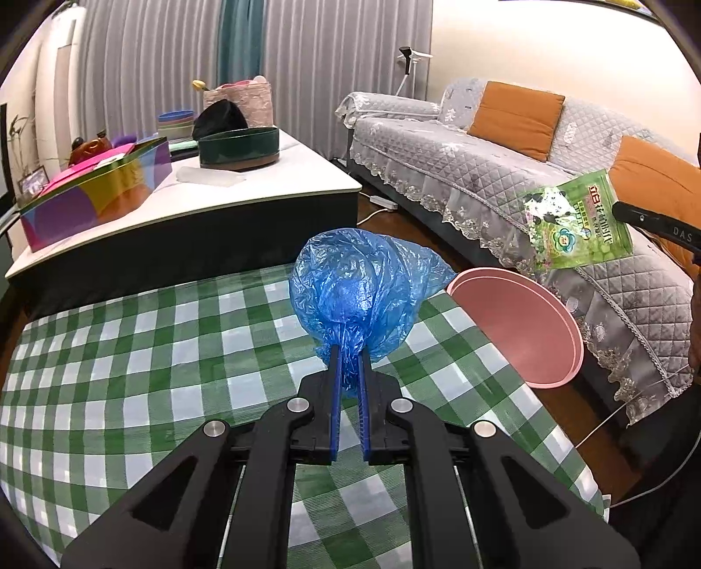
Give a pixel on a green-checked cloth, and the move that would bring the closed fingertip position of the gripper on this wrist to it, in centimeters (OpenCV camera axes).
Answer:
(132, 350), offset (-23.8, 3.7, 8.6)

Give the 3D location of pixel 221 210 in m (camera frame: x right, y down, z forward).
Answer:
(-0.143, -0.083, 0.267)

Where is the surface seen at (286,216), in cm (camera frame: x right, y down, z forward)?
(-7.5, -8.0, 30.3)

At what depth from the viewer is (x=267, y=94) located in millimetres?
641

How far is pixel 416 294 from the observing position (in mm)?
132

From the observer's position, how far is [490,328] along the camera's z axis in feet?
1.612

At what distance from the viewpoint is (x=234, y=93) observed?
584 millimetres

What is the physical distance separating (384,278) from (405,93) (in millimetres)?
2359

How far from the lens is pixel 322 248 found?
0.141 meters

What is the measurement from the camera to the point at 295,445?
6.2 cm

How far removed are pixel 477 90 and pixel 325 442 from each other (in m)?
1.941

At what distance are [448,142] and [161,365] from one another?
40.62 inches

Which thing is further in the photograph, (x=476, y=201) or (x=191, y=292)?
(x=476, y=201)

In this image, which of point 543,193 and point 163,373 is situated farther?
point 543,193

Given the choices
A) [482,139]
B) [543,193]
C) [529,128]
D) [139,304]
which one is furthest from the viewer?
[482,139]

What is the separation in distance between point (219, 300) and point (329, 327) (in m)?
0.224

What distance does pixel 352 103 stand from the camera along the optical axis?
141.5 centimetres

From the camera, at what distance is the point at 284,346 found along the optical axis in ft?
0.814
